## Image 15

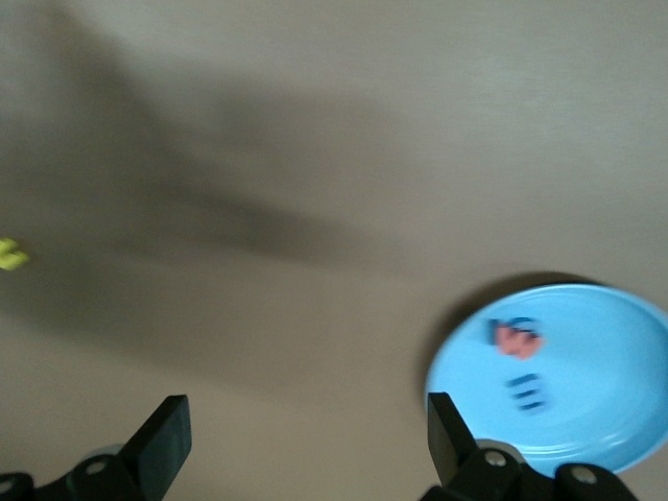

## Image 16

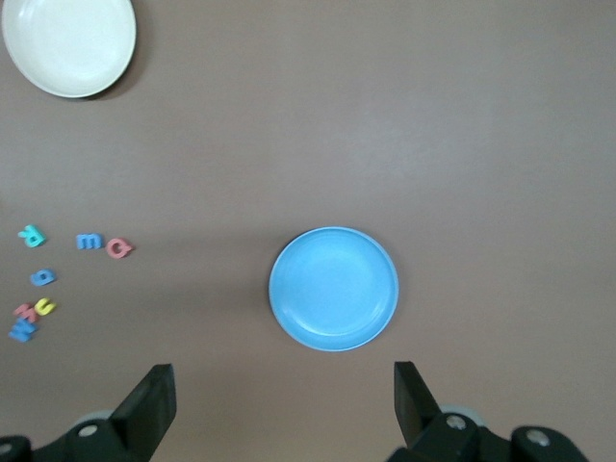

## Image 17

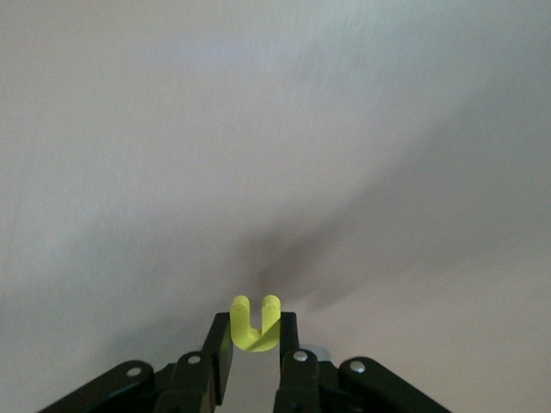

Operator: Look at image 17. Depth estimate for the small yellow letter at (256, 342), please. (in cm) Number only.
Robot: 15
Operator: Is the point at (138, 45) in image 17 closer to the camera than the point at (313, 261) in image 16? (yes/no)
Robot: yes
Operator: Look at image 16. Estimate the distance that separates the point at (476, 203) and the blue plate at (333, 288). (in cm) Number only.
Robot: 26
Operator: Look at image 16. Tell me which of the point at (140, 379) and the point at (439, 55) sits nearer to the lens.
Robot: point at (439, 55)
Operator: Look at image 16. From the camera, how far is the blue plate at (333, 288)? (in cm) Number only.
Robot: 59
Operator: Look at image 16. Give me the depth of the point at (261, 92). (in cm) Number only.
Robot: 56
